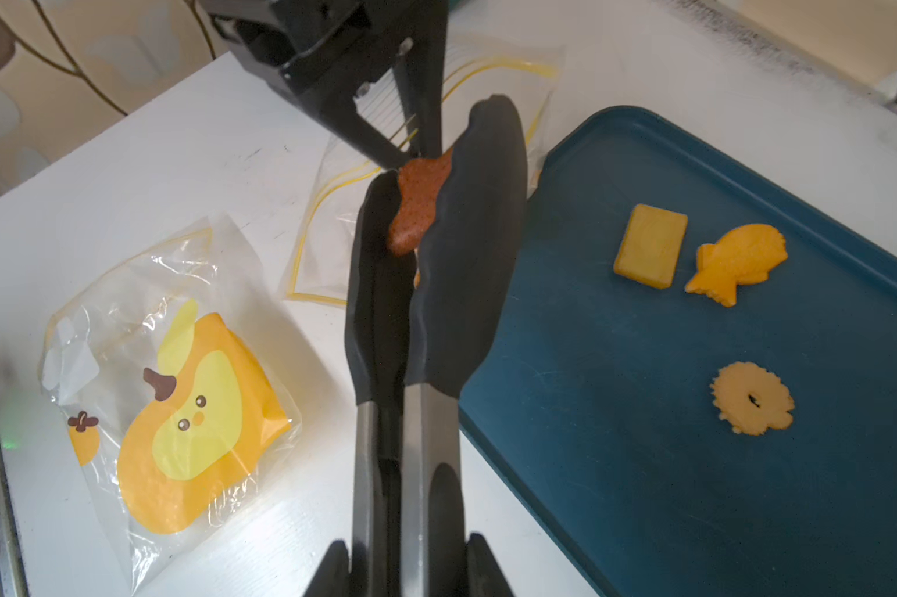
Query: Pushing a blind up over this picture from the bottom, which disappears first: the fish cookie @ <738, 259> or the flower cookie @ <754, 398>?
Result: the flower cookie
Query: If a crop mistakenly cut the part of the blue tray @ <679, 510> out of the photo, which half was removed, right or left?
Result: right
